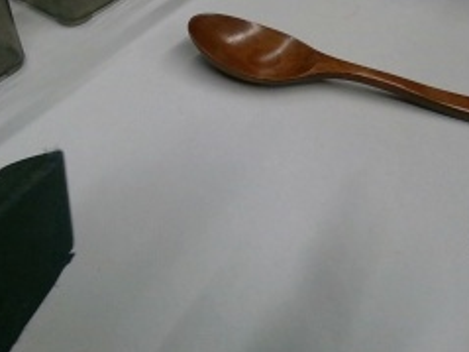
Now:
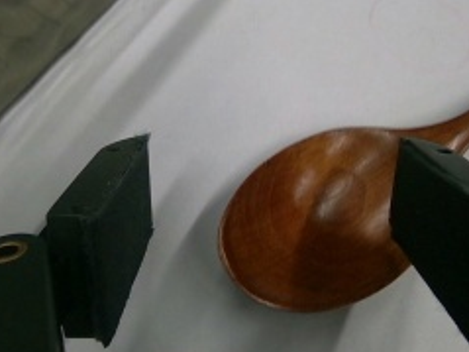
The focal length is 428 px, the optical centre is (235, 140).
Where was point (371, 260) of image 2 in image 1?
[273, 74]
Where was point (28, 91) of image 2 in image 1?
[106, 8]
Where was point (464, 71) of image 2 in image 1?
[350, 20]
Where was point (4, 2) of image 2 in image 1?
out of view
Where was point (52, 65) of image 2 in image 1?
out of view
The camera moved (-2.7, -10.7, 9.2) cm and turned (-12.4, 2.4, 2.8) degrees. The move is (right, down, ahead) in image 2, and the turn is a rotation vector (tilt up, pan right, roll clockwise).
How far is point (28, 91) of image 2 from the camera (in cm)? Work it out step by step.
In image 1: (106, 8)
Lens distortion: small
Without the rotation = (106, 8) rotated by (12.4, -2.4, -2.8) degrees = (63, -97)
Parallax in y = -97 − 91 = -188 px
Pixels from centre = -97 − 140 = -237 px
Depth = (focal length × move down − pixels from centre × move ahead) ÷ parallax = (428 × (-10.7) − (-237) × 9.2) ÷ (-188) = (-4579.6 − (-2180.4)) ÷ (-188) = -2399.2 ÷ (-188) = 12.8 cm
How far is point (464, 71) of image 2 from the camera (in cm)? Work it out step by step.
In image 1: (350, 20)
Lens distortion: small
Without the rotation = (350, 20) rotated by (12.4, -2.4, -2.8) degrees = (332, -92)
Parallax in y = -92 − 71 = -163 px
Pixels from centre = -92 − 140 = -232 px
Depth = (focal length × move down − pixels from centre × move ahead) ÷ parallax = (428 × (-10.7) − (-232) × 9.2) ÷ (-163) = (-4579.6 − (-2134.4)) ÷ (-163) = -2445.2 ÷ (-163) = 15.0 cm
